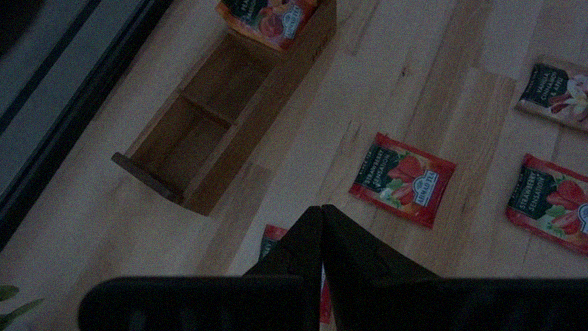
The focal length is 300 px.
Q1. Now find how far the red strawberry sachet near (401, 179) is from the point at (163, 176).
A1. 22.8 cm

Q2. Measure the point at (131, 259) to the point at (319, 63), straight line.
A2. 27.2 cm

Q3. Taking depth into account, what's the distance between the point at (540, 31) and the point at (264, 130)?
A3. 29.5 cm

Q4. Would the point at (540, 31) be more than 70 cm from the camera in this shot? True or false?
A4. false

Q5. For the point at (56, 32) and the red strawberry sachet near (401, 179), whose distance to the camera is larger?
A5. the point at (56, 32)

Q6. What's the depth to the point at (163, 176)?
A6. 29.5 cm

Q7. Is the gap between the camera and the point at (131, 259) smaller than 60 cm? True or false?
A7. true

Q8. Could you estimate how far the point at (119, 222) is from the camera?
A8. 29.5 cm

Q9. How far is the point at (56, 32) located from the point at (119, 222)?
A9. 178.4 cm

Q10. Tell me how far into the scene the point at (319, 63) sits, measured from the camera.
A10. 31.9 cm

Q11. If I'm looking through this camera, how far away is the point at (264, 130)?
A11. 29.6 cm

